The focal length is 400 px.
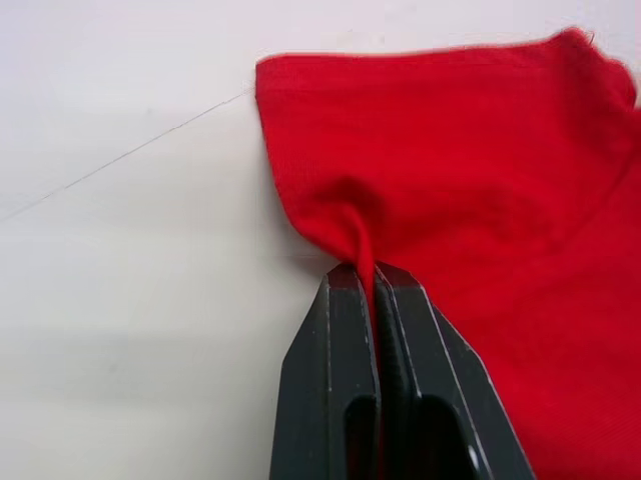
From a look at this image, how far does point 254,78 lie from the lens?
15.4cm

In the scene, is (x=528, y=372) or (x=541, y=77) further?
(x=541, y=77)

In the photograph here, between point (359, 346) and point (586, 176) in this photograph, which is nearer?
point (359, 346)

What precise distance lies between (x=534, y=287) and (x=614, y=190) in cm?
4.1

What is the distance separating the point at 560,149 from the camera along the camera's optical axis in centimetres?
11.7

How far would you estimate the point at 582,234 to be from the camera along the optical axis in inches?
4.07

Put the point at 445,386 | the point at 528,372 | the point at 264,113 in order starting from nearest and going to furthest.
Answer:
the point at 445,386 → the point at 528,372 → the point at 264,113

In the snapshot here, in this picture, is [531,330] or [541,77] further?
[541,77]

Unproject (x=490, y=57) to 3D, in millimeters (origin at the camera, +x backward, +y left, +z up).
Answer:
(-132, -57, 61)

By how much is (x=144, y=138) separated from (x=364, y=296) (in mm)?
112

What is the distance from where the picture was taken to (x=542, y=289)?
9.7 centimetres

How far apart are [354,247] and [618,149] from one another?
8.7cm

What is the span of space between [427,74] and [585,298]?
0.082 m

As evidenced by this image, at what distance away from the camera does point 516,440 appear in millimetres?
53

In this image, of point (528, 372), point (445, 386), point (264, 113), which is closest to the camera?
point (445, 386)

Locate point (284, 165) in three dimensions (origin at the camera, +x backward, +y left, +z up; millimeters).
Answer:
(-111, 10, 21)

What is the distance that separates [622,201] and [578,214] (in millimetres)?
15

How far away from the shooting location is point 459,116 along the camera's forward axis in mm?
123

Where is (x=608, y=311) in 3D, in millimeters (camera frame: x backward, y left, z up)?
(-94, -70, -18)

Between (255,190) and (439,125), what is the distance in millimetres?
60

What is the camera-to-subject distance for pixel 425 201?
0.100 metres

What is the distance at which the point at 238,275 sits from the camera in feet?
0.355

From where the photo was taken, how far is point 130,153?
0.461 ft
